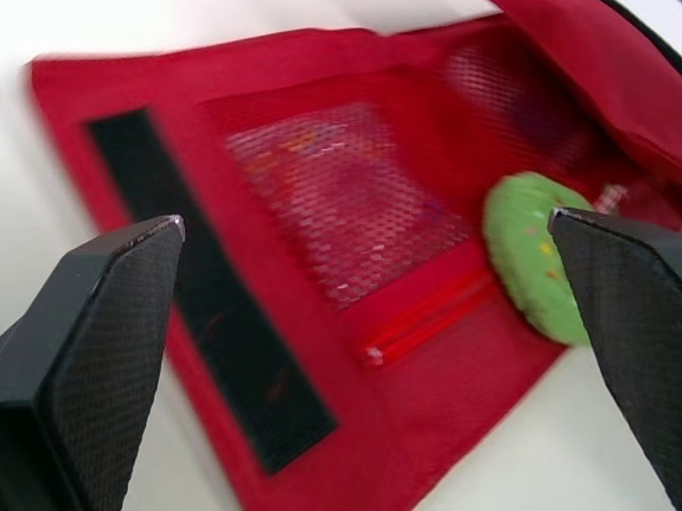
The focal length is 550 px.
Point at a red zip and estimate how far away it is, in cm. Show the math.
Location: (444, 308)
Edge pixels: (419, 302), (438, 333)
Size in the image = √((438 - 419)² + (333 - 302)²) = 36 px
True size ≈ 1.1 cm
Distance from the camera = focal length × true size / size in the image = 550 × 1.1 / 36 = 16.8 cm
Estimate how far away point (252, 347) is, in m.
0.148
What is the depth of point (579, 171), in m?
0.259
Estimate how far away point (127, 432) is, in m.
0.073
